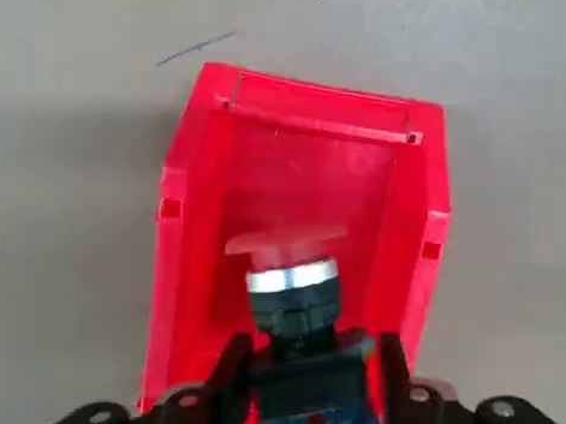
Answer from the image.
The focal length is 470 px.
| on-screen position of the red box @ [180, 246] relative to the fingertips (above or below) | above |
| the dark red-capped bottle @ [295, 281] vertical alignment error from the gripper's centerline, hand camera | up 2.9 centimetres |
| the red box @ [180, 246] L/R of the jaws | left |
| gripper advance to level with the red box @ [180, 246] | 3.4 centimetres |
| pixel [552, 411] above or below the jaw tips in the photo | below |
